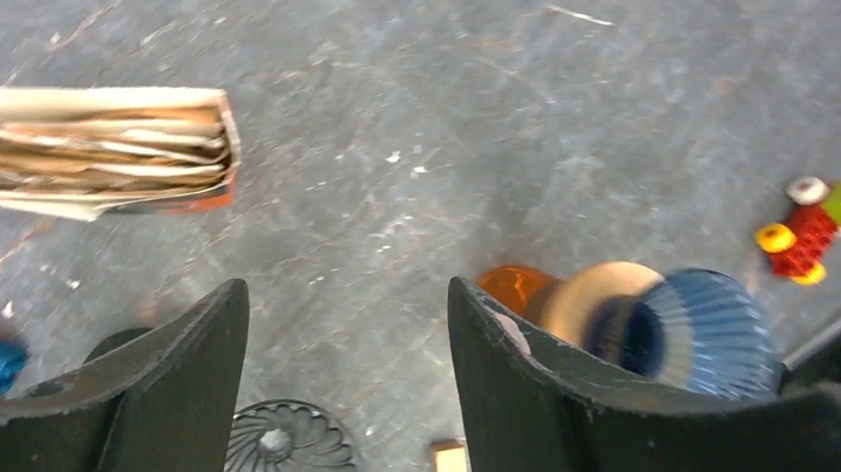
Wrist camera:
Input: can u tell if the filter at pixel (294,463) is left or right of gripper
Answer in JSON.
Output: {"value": "left"}
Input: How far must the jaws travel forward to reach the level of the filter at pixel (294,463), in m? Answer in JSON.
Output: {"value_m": 0.028}
